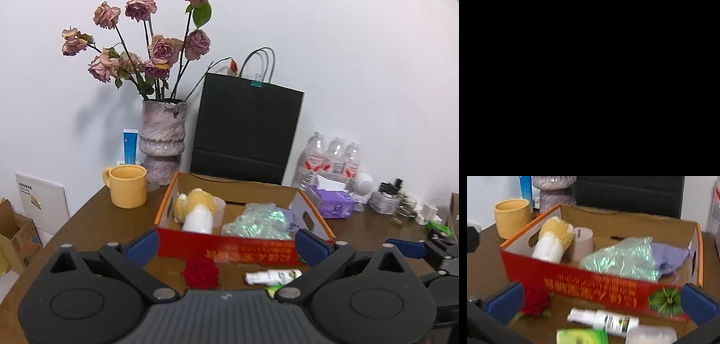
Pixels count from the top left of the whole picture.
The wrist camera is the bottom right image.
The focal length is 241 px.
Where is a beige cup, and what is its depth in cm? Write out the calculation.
Pixel: (583, 244)
Opposite edges: (576, 262), (587, 228)
Span in pixels = √((587 − 576)² + (262 − 228)²) = 36 px
Actual span ≈ 7.5 cm
Depth = focal length × actual span ÷ span in pixels = 241 × 7.5 ÷ 36 = 50.2 cm
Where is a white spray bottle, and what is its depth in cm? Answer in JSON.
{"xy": [603, 319], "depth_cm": 30.6}
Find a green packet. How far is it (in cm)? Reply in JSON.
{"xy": [581, 339], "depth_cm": 28.2}
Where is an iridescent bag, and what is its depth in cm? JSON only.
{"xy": [622, 258], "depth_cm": 40.2}
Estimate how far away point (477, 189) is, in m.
0.927
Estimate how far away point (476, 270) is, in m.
0.442
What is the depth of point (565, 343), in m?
0.275
